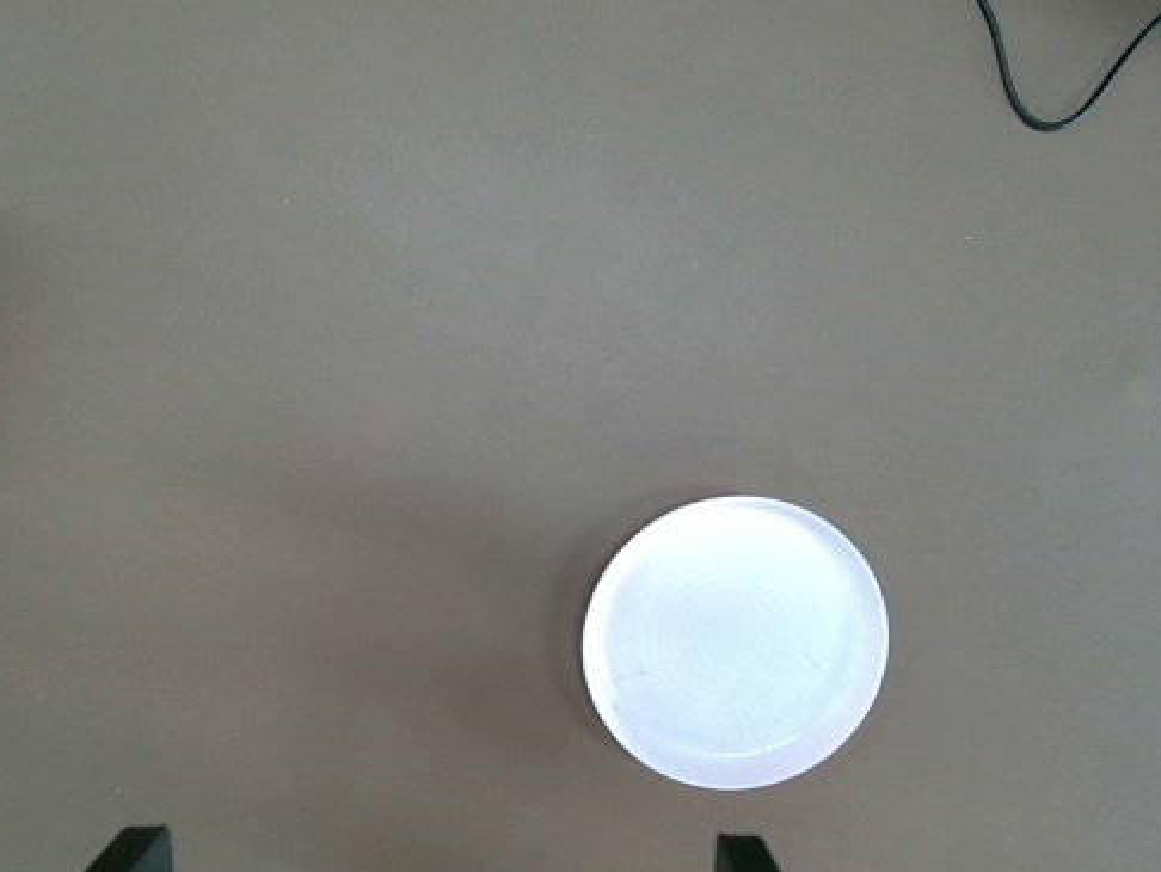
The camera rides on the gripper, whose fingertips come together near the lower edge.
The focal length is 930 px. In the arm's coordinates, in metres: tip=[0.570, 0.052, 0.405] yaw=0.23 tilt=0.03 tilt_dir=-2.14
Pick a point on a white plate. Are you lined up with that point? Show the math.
White plate: pixel (734, 643)
Spot straight below the gripper: (504, 524)
Gap right in the picture ≈ 0.141 m
Gap up in the picture ≈ -0.074 m
Picture right, in the arm's axes = (cos(yaw), sin(yaw)) = (cos(0.23), sin(0.23)) = (0.974, 0.228)
Picture up, in the arm's axes = (-sin(yaw), cos(yaw)) = (-0.228, 0.974)
Move = gap right × picture right + gap up × picture up = 0.141 × (0.974, 0.228) + (-0.074) × (-0.228, 0.974) = (0.154, -0.040) m
New position = tip + move = (0.570, 0.052) + (0.154, -0.040) = (0.724, 0.012) m
Length of the move = √(0.154² + (-0.040)²) = 0.159 m
Lined up (within 0.02 m)? 0.159 ≥ 0.02, so no
